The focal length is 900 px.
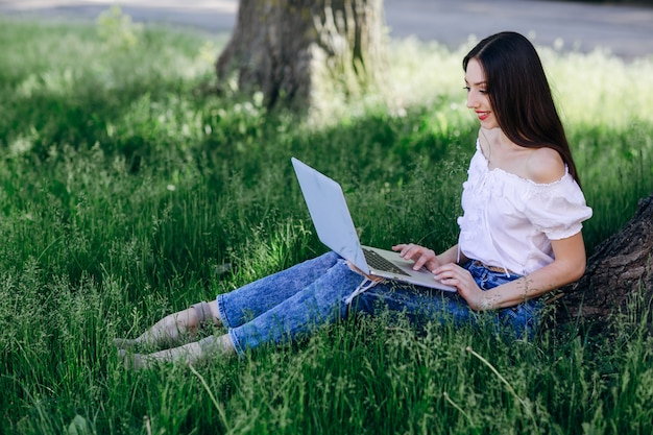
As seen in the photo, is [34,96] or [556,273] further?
[34,96]

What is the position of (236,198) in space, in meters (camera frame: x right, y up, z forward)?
(-0.44, 0.09, 4.36)

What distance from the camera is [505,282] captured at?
3.06m

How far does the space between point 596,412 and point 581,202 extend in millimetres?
811

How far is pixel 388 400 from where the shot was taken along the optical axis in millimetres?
2625

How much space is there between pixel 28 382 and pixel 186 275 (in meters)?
1.08

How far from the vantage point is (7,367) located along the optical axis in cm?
297

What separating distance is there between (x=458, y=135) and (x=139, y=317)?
289cm

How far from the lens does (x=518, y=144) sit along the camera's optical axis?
9.93ft

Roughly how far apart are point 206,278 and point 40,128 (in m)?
2.72

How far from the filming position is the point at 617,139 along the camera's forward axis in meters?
5.83

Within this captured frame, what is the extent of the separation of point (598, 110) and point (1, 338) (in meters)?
4.89

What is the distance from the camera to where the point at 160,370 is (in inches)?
109

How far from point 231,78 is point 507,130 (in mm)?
3672

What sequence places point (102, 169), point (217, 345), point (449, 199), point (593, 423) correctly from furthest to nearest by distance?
point (102, 169) → point (449, 199) → point (217, 345) → point (593, 423)

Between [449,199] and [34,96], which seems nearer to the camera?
[449,199]

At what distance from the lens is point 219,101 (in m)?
6.19

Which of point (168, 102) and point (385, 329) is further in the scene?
point (168, 102)

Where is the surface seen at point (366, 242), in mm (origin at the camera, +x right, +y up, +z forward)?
(173, -108, 3865)

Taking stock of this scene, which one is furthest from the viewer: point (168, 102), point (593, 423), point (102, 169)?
point (168, 102)

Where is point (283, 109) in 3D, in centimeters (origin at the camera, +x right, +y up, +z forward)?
(-30, 75, 619)

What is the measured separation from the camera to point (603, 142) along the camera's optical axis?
5832 millimetres

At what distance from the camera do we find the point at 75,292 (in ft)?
11.7
